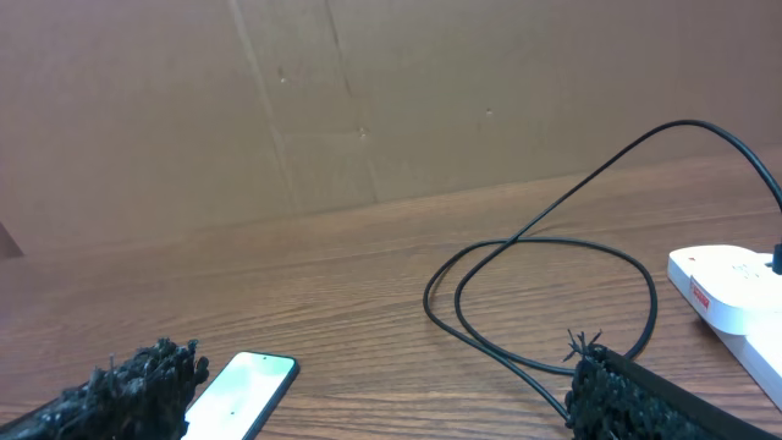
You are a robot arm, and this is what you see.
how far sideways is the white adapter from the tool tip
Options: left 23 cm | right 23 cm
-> right 23 cm
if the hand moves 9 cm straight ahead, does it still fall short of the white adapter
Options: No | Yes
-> Yes
